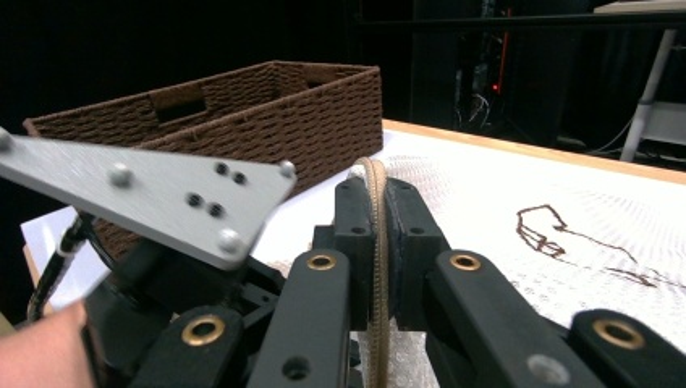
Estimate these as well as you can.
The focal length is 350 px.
- direct distance the spot at (471, 84)–the spot at (345, 230) (cm): 192.5
- nearest to cam (the spot at (654, 274)|the spot at (518, 136)): spot at (654, 274)
- the spot at (654, 274) distance from the spot at (107, 181) (cm): 34.2
